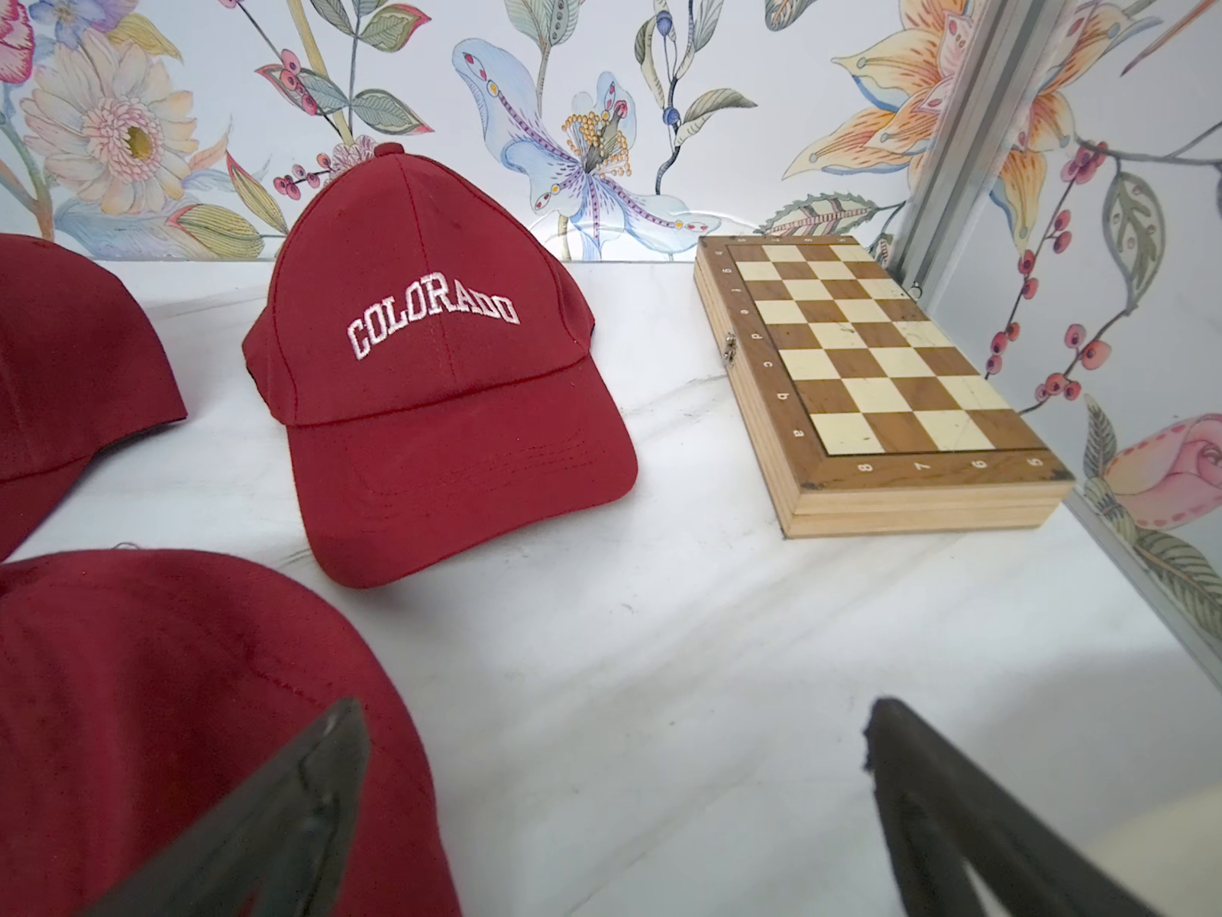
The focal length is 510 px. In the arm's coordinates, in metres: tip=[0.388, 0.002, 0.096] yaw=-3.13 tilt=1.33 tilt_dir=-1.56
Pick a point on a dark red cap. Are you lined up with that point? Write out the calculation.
Dark red cap: at (110, 679)
Going straight down, the gripper lands at: (609, 859)
Error right in the picture ≈ -0.108 m
Error up in the picture ≈ 0.011 m
Picture right, in the arm's axes = (cos(yaw), sin(yaw)) = (cos(-3.13), sin(-3.13)) = (-1.000, -0.012)
Picture up, in the arm's axes = (-sin(yaw), cos(yaw)) = (0.012, -1.000)
Move = error right × picture right + error up × picture up = -0.108 × (-1.000, -0.012) + 0.011 × (0.012, -1.000) = (0.108, -0.010) m
New position = tip + move = (0.388, 0.002) + (0.108, -0.010) = (0.496, -0.008) m
Length of the move = √(0.108² + (-0.010)²) = 0.108 m
Lined up (within 0.02 m)? 0.108 ≥ 0.02, so no
